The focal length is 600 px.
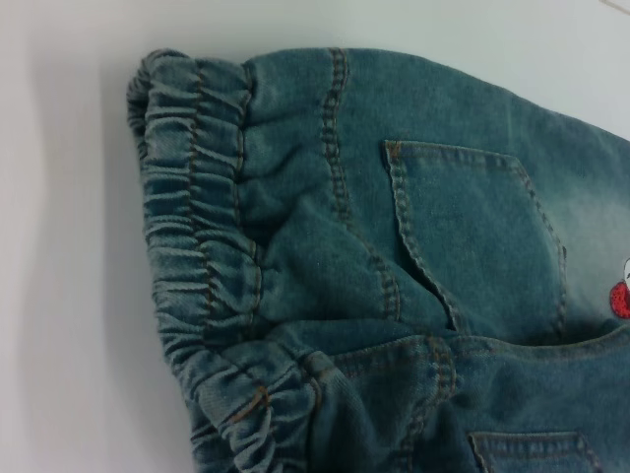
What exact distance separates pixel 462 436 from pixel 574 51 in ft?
1.125

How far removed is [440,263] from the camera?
29.4 centimetres

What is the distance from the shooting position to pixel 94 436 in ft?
0.650

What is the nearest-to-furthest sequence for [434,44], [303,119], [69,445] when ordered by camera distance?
[69,445], [303,119], [434,44]

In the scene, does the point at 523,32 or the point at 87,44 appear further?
the point at 523,32

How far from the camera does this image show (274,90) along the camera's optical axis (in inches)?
10.40

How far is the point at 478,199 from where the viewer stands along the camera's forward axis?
319 mm

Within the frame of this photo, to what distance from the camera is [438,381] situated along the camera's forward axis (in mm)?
240

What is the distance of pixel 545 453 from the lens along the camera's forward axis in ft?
0.897

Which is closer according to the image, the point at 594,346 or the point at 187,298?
the point at 187,298

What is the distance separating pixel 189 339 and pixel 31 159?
83 mm

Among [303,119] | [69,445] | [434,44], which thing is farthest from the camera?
[434,44]

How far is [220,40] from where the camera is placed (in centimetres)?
26.9

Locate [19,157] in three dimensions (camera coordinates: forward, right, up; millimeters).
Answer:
(207, -99, 28)

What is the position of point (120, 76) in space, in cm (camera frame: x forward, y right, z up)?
(23.7, -7.3, 6.4)

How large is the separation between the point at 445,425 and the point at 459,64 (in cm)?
22.5

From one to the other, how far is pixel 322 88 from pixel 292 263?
90mm

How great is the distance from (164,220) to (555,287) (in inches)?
8.38

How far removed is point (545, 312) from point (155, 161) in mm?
211

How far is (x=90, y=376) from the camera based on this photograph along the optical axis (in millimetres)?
202

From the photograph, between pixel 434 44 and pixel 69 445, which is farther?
pixel 434 44

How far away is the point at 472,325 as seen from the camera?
0.936 ft

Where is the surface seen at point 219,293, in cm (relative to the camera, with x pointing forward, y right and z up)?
(22.2, -3.3, -2.0)
